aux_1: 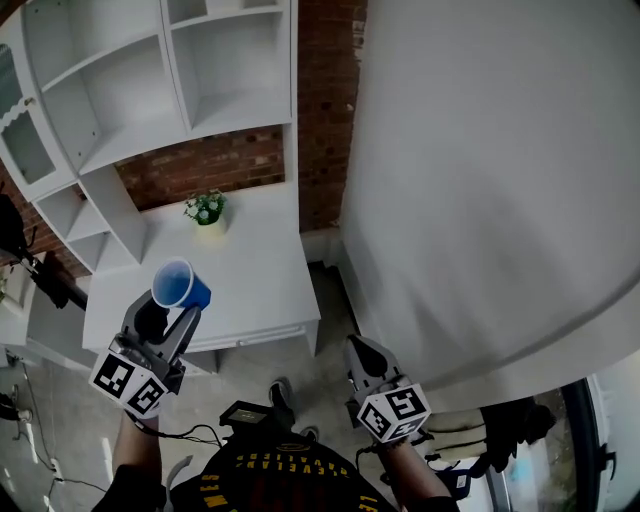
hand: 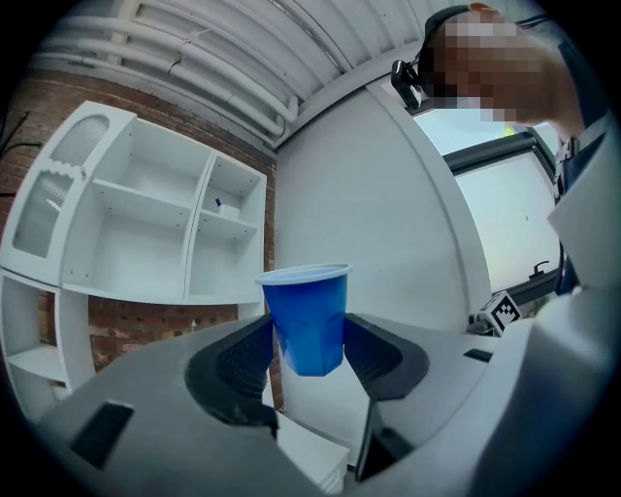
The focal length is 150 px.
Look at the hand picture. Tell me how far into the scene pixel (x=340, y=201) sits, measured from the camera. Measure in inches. 32.1 inches.
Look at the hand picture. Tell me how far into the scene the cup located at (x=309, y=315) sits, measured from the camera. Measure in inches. 3.8 inches.
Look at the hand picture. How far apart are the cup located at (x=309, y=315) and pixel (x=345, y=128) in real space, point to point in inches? 48.3 inches.
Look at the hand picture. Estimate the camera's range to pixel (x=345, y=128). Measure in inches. 34.6 inches.
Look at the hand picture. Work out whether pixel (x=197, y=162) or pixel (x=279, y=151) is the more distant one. Pixel (x=279, y=151).
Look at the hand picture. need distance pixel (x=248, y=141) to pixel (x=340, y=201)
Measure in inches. 42.6 inches.
